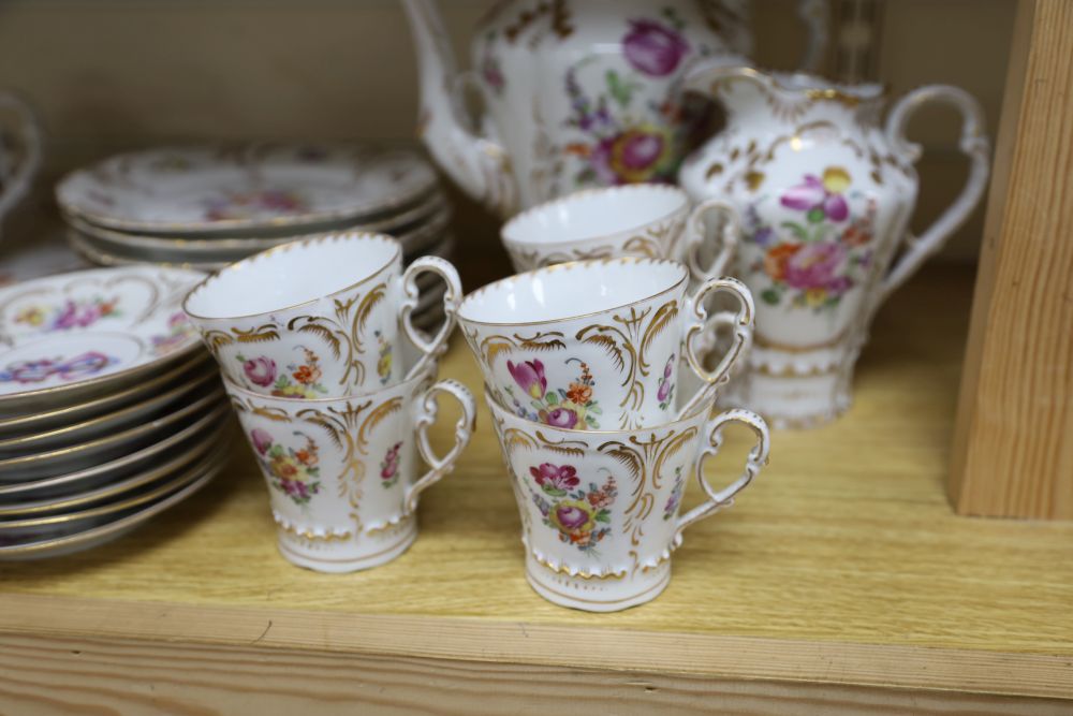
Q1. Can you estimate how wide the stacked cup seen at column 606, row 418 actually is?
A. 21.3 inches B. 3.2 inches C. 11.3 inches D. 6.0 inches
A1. B.

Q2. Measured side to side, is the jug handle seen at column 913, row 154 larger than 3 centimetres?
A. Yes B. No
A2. A.

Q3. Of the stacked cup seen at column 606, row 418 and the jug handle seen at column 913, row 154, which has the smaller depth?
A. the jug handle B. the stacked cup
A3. B.

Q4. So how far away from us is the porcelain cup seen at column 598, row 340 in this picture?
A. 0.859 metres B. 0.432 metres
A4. B.

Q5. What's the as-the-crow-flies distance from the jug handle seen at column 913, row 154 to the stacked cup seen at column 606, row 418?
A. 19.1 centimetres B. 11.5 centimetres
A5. A.

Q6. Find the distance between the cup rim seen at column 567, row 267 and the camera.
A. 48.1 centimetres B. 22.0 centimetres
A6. A.

